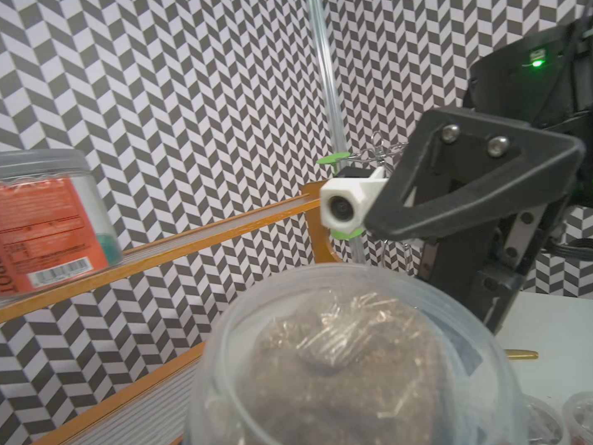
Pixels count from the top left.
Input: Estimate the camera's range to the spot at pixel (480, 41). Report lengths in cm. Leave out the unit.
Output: 57.7
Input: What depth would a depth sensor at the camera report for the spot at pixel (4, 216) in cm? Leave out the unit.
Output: 20.0
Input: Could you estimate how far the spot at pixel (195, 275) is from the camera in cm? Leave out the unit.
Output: 58.6
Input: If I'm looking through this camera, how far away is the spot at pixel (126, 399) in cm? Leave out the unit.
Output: 29.0
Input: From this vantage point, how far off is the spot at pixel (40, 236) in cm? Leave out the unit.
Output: 20.7
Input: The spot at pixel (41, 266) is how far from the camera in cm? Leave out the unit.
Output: 20.7
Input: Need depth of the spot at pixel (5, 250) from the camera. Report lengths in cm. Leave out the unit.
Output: 20.1
